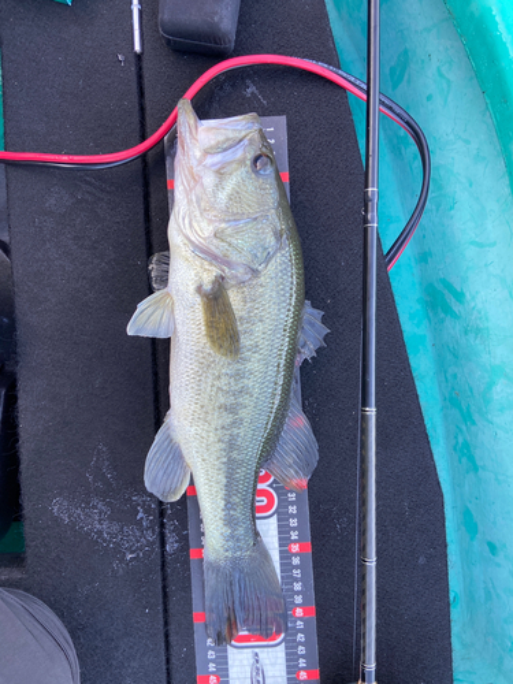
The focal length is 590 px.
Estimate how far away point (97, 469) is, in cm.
54.7
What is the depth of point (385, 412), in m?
0.57
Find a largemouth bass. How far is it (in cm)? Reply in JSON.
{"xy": [230, 359], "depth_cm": 45.9}
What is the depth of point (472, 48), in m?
0.54
